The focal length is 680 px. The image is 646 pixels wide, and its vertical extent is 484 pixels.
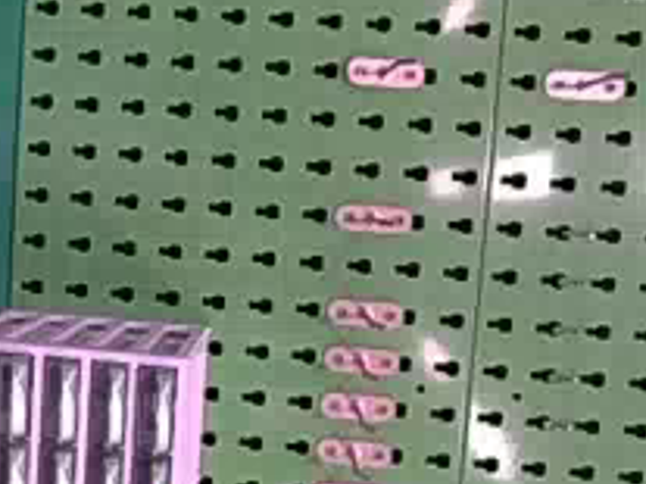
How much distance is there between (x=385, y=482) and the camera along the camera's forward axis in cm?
73.2

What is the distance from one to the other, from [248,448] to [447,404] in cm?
21.6

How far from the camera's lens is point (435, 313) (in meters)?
0.723

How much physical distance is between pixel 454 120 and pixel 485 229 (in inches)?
4.59

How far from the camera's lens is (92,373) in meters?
0.562

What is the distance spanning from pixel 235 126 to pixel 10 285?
29.9 cm

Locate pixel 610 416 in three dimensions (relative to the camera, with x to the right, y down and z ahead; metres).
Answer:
(0.293, 0.181, 0.740)

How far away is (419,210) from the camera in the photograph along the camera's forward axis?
2.343ft

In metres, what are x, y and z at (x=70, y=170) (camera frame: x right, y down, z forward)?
(-0.271, -0.077, 0.691)

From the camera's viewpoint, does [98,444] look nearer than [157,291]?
Yes

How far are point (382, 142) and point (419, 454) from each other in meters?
0.331

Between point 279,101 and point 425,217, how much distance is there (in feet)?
0.633

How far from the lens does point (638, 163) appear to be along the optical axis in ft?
2.372

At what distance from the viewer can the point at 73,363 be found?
0.558m

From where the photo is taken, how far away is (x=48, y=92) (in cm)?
68.3

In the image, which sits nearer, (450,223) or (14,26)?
(14,26)

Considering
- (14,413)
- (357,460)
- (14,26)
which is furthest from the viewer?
(357,460)

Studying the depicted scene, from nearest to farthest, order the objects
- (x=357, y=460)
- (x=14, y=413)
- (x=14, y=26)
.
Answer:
(x=14, y=413) → (x=14, y=26) → (x=357, y=460)

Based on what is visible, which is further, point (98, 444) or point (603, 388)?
point (603, 388)

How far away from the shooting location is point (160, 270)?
0.704 meters

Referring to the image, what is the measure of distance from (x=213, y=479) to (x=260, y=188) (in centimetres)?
32.5

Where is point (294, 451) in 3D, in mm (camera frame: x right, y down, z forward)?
(-34, 233, 754)

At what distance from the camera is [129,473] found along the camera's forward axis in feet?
1.822
